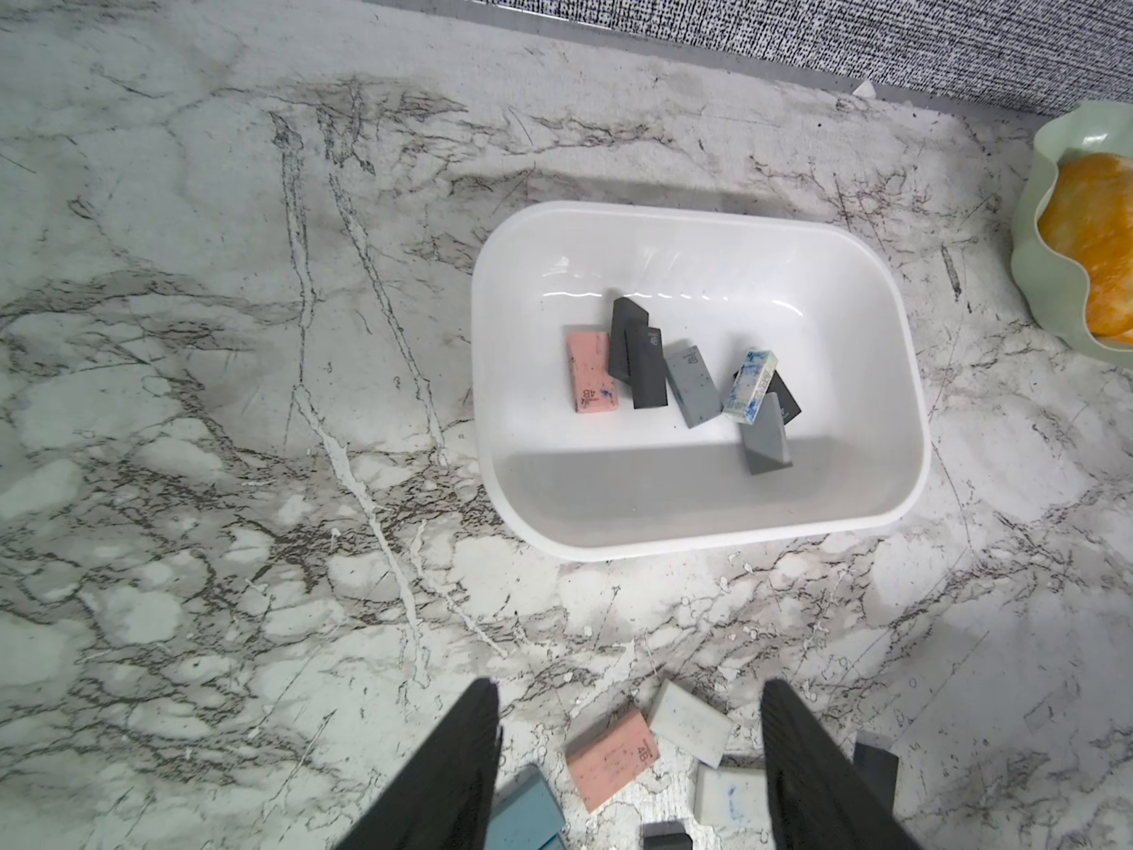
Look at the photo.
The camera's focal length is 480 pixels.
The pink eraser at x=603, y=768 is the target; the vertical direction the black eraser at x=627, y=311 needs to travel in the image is down.
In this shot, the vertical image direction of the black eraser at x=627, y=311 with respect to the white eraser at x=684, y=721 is up.
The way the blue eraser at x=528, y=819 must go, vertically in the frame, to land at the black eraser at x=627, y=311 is up.
